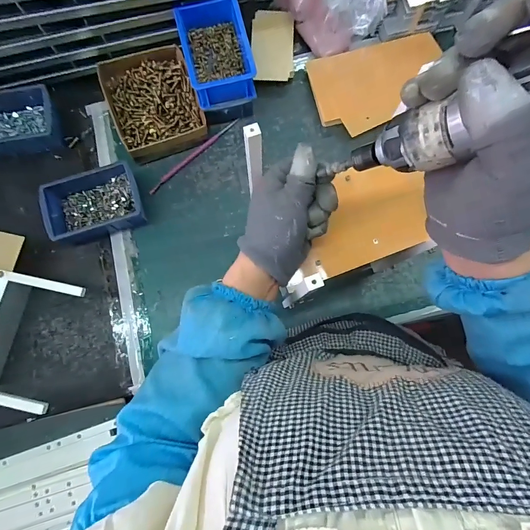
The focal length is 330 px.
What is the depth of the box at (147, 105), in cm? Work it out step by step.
Endpoints: (134, 53), (172, 154)
Physical size ~ 18.6 cm
Size in pixels = sqrt((172 - 134)**2 + (154 - 53)**2) = 108 px
Distance = focal length * physical size / size in pixels = 330 * 18.6 / 108 = 56.8 cm
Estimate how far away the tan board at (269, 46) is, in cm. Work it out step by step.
Endpoints: (272, 10), (272, 81)
Physical size ~ 12.6 cm
Size in pixels = 81 - 10 = 71 px
Distance = focal length * physical size / size in pixels = 330 * 12.6 / 71 = 58.6 cm
